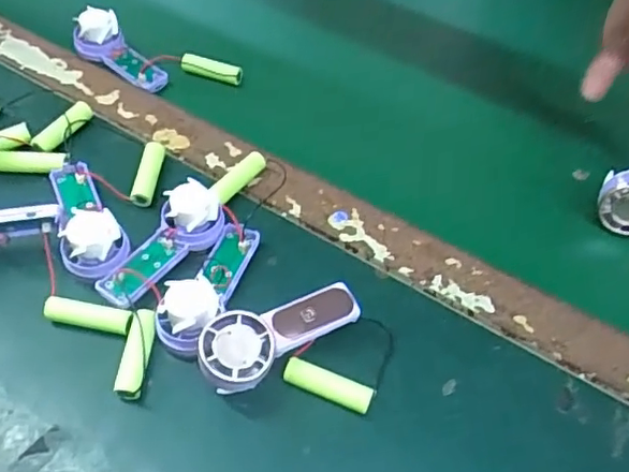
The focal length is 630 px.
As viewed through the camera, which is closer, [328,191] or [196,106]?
[328,191]

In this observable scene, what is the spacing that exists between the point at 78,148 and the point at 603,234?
1.265ft

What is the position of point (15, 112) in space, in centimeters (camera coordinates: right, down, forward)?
(-23.5, -9.7, 49.6)

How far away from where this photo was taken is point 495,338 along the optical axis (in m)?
0.381

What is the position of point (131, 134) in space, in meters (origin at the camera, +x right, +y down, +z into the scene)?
(-0.138, -0.076, 0.475)

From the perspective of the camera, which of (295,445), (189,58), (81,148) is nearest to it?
(295,445)

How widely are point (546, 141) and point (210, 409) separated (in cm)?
31.9

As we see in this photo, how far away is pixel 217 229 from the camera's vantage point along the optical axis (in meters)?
0.405

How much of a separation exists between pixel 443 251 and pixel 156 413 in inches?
8.02

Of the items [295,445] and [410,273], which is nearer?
[295,445]

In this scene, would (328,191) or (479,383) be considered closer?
(479,383)

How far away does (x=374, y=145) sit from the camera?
0.550 meters

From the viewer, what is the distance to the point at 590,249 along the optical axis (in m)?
0.442

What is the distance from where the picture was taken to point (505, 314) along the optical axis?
0.387m

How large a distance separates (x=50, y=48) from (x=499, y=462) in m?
0.475

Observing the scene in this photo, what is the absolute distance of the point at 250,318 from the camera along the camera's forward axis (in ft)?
1.126

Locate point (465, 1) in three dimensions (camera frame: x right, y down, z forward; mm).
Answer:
(164, -255, 685)

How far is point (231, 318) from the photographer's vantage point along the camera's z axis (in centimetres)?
34.2

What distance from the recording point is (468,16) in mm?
689

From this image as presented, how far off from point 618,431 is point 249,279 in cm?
23.0

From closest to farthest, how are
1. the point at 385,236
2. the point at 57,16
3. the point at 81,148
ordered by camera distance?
the point at 385,236 < the point at 81,148 < the point at 57,16

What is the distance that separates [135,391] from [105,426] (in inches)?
1.00

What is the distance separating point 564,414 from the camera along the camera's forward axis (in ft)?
1.152
